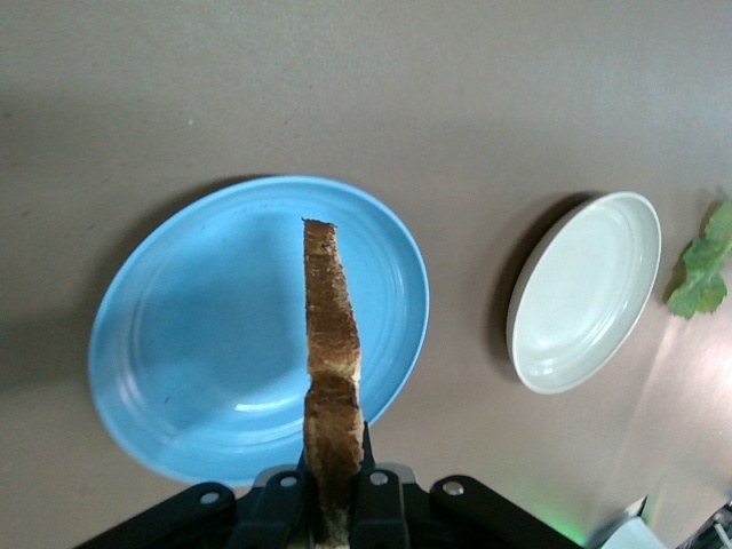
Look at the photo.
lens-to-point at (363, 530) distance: 4 in.
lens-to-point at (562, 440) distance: 21 in.
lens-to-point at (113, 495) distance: 10 in.
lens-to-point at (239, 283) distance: 10 in.
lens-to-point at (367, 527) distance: 4 in.
